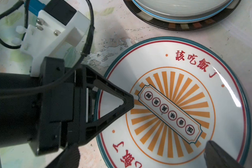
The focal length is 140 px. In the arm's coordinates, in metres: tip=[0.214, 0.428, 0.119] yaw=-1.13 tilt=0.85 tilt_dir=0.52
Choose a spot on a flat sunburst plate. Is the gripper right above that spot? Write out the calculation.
Flat sunburst plate: at (169, 112)
Going straight down, the gripper lands at: (145, 139)
Offset right in the image ≈ 0.035 m
Offset up in the image ≈ 0.033 m
Image right, in the arm's axes = (cos(yaw), sin(yaw)) = (cos(-1.13), sin(-1.13)) = (0.427, -0.904)
Image up, in the arm's axes = (-sin(yaw), cos(yaw)) = (0.904, 0.427)
Move = offset right × image right + offset up × image up = 0.035 × (0.427, -0.904) + 0.033 × (0.904, 0.427) = (0.045, -0.018) m
New position = tip + move = (0.214, 0.428) + (0.045, -0.018) = (0.259, 0.410) m
Distance to move = √(0.045² + (-0.018)²) = 0.048 m
Lined up (within 0.02 m)? 0.048 ≥ 0.02, so no
